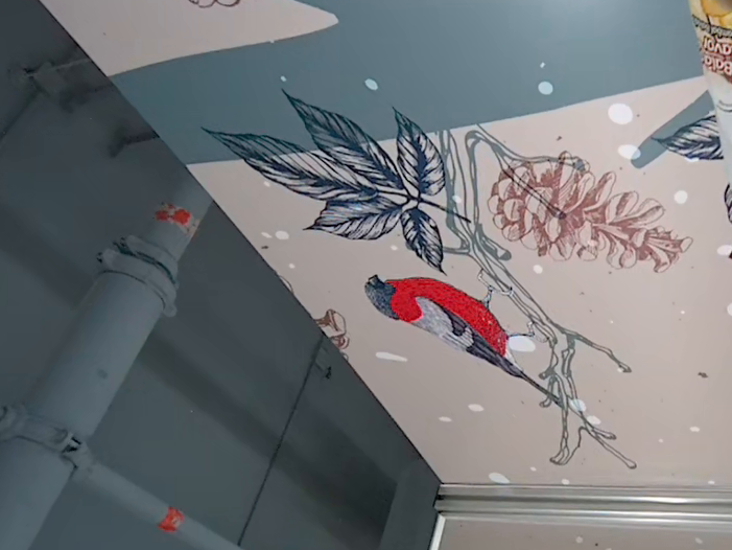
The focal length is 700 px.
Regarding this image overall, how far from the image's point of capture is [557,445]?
2.707ft

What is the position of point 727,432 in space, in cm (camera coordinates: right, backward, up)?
(39.0, -68.6, -15.9)

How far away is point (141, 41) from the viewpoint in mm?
615

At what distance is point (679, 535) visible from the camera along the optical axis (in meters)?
0.79

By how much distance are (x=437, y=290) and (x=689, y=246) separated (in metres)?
0.25

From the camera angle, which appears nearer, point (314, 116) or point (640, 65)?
point (640, 65)

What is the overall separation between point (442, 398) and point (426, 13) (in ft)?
1.51

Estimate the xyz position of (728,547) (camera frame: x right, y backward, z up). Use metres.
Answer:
(0.429, -0.742, -0.306)

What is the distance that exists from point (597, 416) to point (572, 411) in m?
0.03

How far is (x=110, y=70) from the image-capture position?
0.66m

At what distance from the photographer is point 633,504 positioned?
2.692ft

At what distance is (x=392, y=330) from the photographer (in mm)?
778

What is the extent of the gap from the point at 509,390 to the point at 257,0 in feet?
1.44

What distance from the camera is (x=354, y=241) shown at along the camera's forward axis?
69.6cm

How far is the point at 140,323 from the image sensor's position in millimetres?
2045

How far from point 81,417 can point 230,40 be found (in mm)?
1501

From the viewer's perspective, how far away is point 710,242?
0.53 m

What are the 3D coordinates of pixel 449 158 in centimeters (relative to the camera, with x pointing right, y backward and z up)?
(7.1, -57.8, 8.6)

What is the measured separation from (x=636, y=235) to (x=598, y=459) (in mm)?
360
